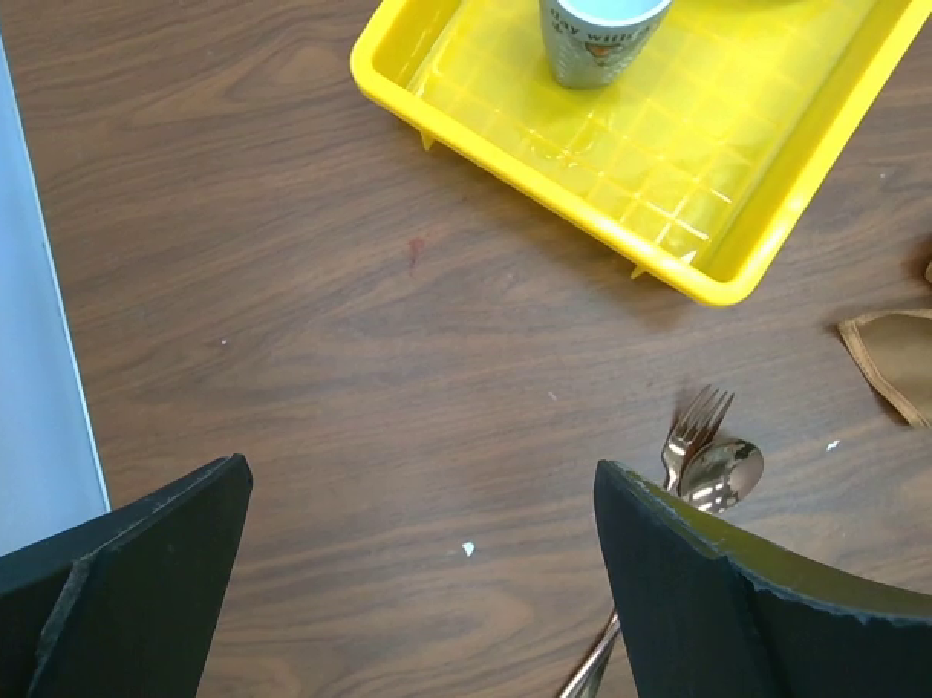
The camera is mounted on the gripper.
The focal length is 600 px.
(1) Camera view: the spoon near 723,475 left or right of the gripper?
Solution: right
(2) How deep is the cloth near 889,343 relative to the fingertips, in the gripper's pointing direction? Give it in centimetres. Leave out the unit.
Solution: 16.7
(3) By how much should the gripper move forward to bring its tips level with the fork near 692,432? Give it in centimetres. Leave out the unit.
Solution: 13.5
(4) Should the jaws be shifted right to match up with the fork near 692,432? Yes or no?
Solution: Yes
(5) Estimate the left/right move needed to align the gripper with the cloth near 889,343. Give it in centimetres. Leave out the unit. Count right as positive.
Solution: 27.3
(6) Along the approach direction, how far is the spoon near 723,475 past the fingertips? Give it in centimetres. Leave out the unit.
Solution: 10.3
